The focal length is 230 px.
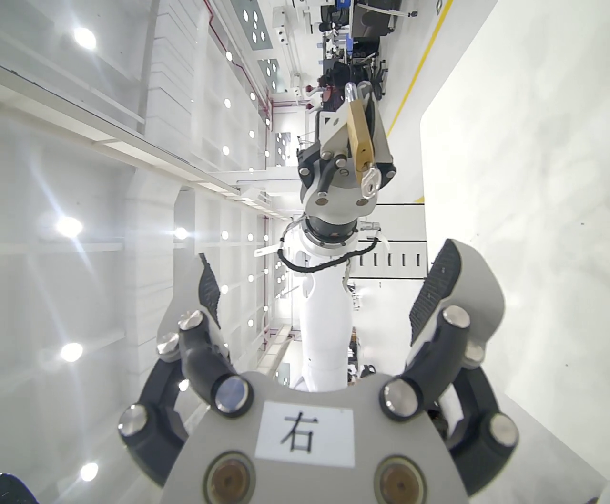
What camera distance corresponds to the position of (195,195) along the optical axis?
4052 mm

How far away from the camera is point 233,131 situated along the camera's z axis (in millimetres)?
5028

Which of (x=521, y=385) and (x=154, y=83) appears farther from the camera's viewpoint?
(x=154, y=83)

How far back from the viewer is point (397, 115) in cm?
335.6

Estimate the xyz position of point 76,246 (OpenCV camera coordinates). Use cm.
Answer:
(-274.4, 8.9, 241.7)

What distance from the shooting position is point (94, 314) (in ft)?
8.547

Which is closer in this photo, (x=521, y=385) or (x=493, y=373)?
(x=521, y=385)

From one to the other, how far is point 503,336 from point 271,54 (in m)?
7.181

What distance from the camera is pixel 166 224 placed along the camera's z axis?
3.488 metres

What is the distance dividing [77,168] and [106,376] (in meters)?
2.720

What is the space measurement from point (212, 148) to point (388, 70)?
3.505m

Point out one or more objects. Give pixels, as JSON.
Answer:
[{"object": "silver key", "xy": [369, 183]}, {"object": "padlock", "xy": [360, 134]}]

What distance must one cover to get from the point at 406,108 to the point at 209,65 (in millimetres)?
3928

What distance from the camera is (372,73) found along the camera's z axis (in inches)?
167.69

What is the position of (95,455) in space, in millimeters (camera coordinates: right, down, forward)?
(-2941, 2938, 2551)

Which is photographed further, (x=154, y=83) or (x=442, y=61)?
(x=154, y=83)

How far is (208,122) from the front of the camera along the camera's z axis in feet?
14.178

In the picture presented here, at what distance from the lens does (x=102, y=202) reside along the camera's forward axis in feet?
8.810
